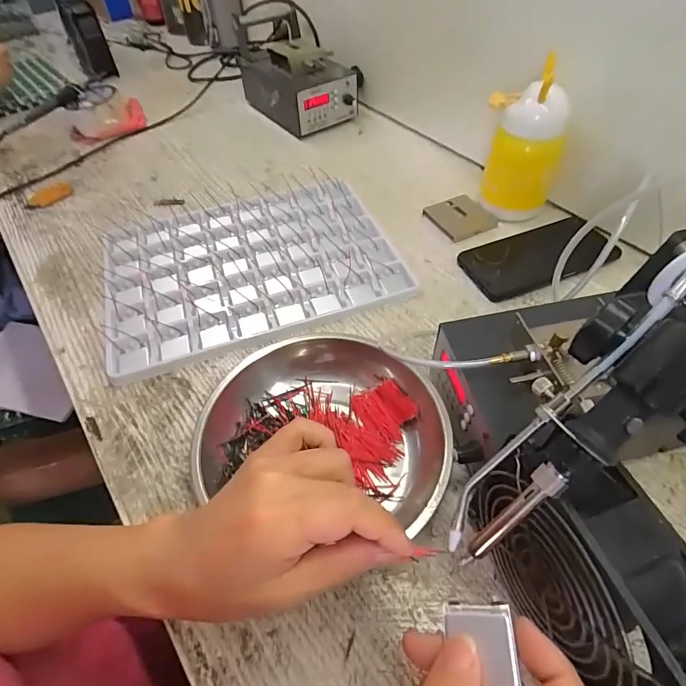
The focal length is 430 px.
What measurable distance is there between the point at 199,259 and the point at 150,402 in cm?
18.0

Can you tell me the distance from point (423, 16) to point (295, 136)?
276 millimetres

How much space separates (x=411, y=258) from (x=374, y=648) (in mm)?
368

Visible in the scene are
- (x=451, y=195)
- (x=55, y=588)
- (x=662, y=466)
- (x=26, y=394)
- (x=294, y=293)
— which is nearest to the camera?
(x=55, y=588)

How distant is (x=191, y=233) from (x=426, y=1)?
50.7 centimetres

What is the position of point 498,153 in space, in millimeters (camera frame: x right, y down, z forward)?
(177, -215, 487)

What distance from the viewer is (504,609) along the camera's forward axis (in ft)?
0.613

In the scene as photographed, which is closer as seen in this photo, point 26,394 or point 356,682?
point 356,682

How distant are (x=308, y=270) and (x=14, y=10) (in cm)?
108.1

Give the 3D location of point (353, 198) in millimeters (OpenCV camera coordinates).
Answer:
(14, -184, 547)

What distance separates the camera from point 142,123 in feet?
2.309

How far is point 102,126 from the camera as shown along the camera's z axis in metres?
0.666

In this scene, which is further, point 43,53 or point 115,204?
point 43,53

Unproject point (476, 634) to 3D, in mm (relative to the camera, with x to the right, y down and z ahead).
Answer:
(58, 127, 186)

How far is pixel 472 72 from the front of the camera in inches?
30.35

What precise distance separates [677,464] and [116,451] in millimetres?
441

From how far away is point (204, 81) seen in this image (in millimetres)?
813

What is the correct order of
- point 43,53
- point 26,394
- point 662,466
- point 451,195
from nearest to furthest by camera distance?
point 662,466 < point 451,195 < point 26,394 < point 43,53

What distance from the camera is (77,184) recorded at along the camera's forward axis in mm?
610

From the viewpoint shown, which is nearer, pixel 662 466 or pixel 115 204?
pixel 662 466

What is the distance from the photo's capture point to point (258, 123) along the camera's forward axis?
0.707 meters

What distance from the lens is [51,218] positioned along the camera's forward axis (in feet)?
1.819

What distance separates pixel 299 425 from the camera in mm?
243
